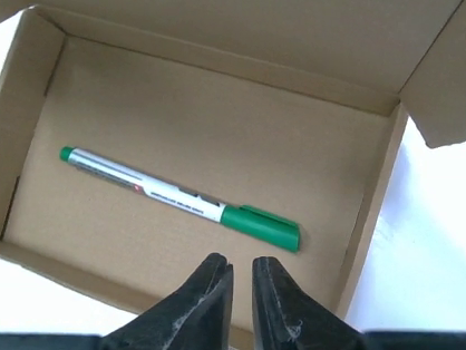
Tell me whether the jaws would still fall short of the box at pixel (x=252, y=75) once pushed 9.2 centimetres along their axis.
Yes.
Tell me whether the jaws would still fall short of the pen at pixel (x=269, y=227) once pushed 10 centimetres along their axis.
No.
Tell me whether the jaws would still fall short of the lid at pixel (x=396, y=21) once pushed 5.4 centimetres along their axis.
No.
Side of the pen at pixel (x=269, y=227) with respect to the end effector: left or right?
Right.
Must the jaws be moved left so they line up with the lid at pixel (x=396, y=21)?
No.
